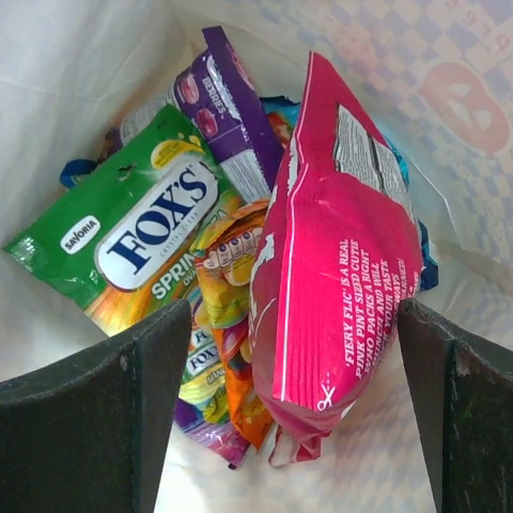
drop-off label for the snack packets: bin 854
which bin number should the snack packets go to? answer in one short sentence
the snack packets should go to bin 854.
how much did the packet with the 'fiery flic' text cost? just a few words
can't tell from the photo
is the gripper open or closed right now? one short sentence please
the gripper is open, with its two fingers spread apart.
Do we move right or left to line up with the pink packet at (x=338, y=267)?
For alignment with the pink packet at (x=338, y=267), the direction of travel is right.
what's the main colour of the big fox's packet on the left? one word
green
